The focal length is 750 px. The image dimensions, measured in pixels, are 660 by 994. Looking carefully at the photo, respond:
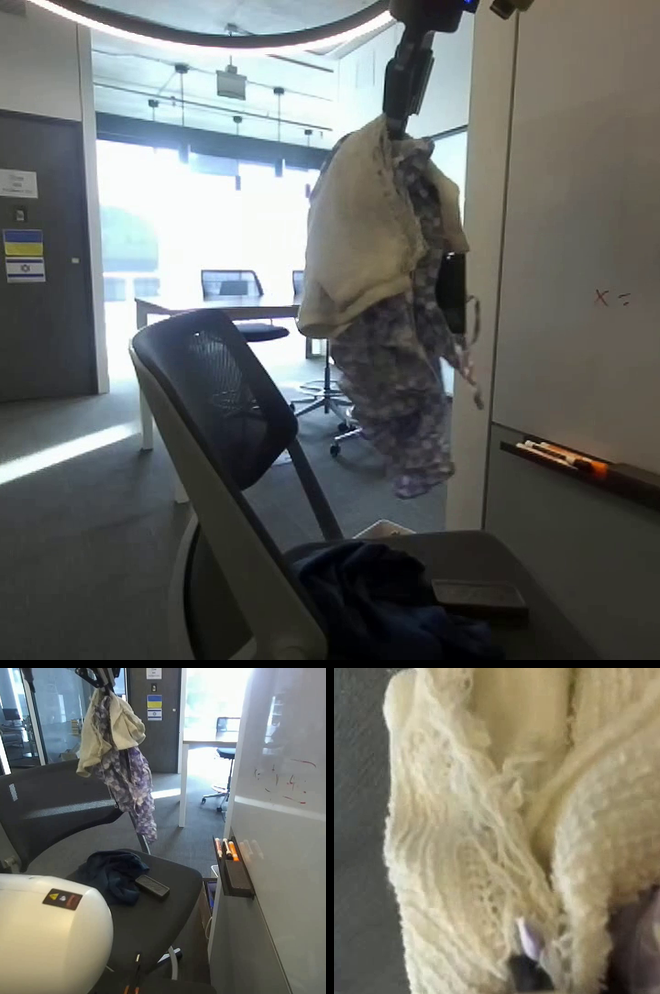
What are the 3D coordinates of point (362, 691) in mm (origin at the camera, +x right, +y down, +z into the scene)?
(-334, -343, 1860)

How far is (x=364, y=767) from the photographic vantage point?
195.9 centimetres

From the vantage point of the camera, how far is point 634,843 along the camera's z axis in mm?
141

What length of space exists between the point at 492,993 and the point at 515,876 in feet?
0.081

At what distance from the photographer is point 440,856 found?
6.00 inches

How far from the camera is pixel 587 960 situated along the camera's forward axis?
139mm

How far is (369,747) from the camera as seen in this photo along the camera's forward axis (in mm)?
1928

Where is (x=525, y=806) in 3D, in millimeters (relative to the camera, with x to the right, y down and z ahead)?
(5, -5, 149)

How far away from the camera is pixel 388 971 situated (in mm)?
2301

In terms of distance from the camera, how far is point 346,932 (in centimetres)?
228.3

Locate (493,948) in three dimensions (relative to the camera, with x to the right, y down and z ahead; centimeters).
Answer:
(-0.1, 2.4, 15.1)

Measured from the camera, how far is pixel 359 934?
2.263 m

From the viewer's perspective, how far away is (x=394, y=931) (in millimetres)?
2203
